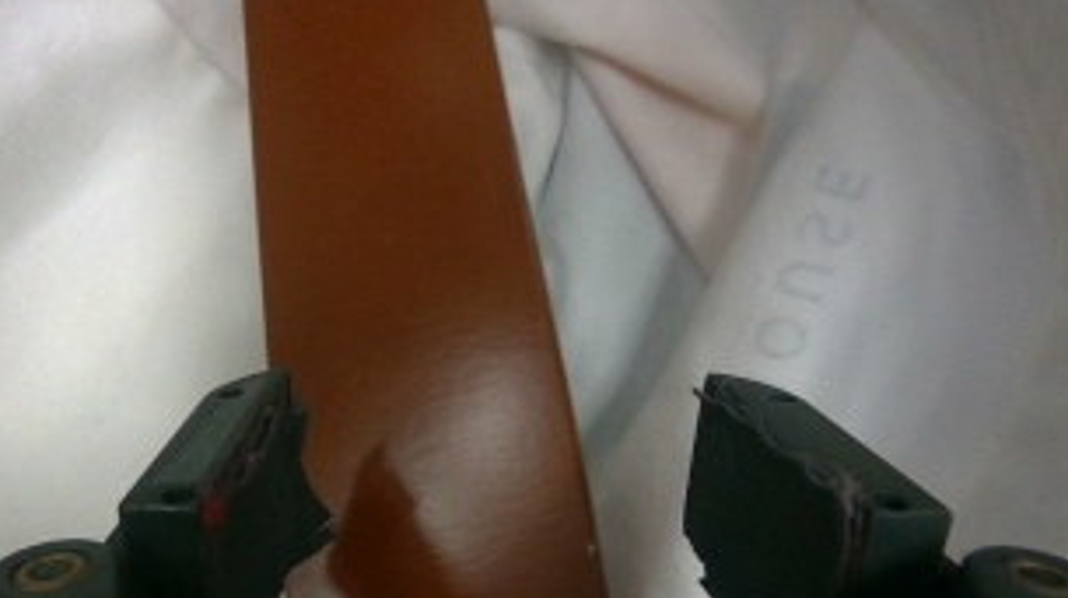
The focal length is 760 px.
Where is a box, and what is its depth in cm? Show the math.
Location: (421, 337)
Opposite edges: (271, 354), (554, 332)
Size in pixels = √((554 − 271)² + (354 − 332)²) = 284 px
Actual size ≈ 4.8 cm
Distance from the camera = focal length × actual size ÷ size in pixels = 760 × 4.8 ÷ 284 = 12.8 cm
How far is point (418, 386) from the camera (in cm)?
12.4
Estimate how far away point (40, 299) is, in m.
0.20
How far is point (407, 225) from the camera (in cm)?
13.3
